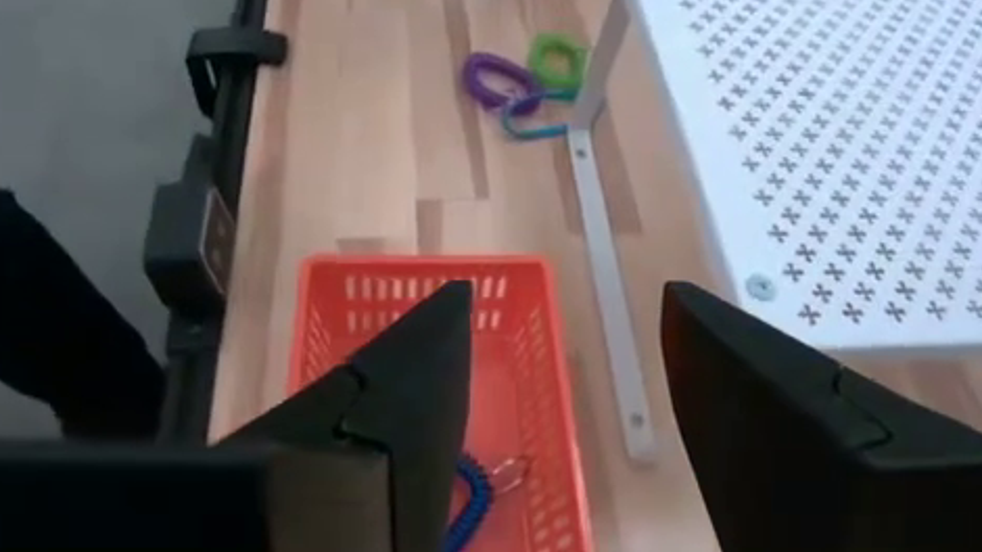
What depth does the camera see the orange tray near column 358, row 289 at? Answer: 31.6 centimeters
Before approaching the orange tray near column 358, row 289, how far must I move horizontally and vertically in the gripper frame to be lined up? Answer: 7.8 centimeters left and 9.8 centimeters down
